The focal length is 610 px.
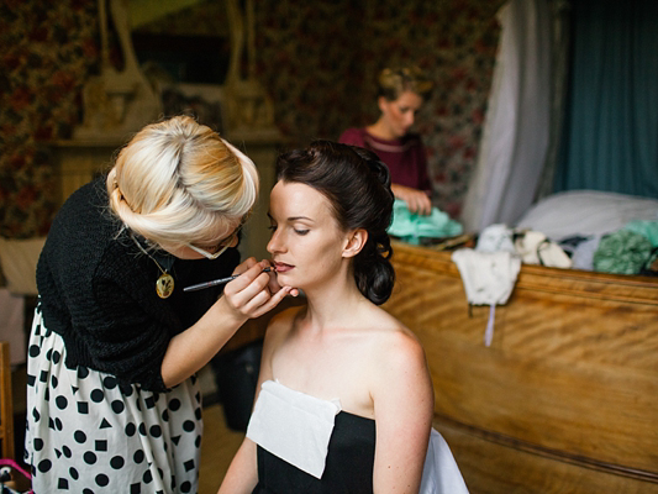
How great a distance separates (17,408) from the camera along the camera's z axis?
9.45ft

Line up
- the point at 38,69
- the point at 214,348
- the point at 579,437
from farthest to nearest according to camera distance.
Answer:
1. the point at 38,69
2. the point at 579,437
3. the point at 214,348

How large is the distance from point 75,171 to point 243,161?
2850mm

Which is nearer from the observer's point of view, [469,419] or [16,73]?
[469,419]

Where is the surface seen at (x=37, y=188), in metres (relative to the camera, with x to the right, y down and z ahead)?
(-1.74, -0.35, 3.59)

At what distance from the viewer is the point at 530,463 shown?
2482 millimetres

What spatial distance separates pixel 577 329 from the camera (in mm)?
2345

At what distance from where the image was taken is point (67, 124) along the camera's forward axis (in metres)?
3.63

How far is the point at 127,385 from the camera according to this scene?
143 centimetres

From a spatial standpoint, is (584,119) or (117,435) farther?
(584,119)

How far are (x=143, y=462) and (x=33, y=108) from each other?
2734mm

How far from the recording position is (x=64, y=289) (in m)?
1.25

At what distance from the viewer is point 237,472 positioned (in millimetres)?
1528

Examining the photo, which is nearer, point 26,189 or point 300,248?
point 300,248

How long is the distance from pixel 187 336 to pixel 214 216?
31 centimetres

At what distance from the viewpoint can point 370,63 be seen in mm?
5477

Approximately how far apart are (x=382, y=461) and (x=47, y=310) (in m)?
0.85

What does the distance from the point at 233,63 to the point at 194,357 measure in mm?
3527

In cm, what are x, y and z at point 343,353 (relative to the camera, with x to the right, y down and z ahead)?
(3, 25, 141)

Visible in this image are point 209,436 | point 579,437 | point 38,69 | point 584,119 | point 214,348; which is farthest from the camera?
point 584,119

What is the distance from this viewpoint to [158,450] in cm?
150

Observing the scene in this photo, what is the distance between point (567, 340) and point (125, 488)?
5.59 ft

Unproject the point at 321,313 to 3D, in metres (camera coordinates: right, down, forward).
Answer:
(-0.02, 0.16, 1.48)
